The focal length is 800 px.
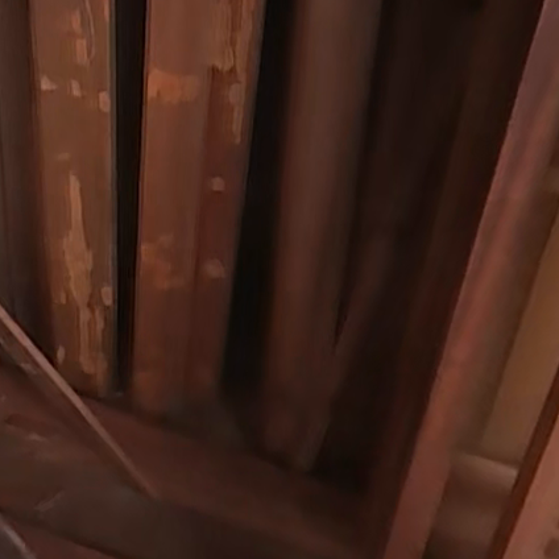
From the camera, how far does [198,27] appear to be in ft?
3.959

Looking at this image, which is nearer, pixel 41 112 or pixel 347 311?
pixel 41 112

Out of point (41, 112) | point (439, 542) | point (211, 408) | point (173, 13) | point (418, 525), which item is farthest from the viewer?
point (211, 408)

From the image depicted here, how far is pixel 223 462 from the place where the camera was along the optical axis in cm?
157.8

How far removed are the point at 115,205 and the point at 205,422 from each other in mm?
492

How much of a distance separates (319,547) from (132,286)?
0.563 meters

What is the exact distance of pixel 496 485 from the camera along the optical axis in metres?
1.424

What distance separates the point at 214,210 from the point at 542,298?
1.827ft

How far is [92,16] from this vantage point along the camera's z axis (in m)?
1.188

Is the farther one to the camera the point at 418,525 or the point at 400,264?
the point at 400,264

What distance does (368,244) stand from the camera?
151.1 cm

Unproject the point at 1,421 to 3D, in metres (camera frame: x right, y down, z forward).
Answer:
(-0.546, 0.277, 1.564)

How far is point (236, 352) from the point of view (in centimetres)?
161.2

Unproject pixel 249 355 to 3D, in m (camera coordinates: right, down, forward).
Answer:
(-0.061, 0.148, 1.608)

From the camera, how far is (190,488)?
152.7 cm

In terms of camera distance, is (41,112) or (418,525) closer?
(418,525)

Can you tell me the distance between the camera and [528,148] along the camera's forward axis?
2.543 ft

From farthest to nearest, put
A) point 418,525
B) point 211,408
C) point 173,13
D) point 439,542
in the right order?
point 211,408 > point 439,542 > point 173,13 > point 418,525

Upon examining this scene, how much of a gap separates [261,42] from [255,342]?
1.970ft

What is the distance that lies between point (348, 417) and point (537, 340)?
1.410 ft

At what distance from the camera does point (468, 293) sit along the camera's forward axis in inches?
33.55

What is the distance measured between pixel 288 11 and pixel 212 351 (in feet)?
2.184

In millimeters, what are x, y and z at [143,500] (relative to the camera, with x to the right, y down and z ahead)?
(-254, 404, 1509)
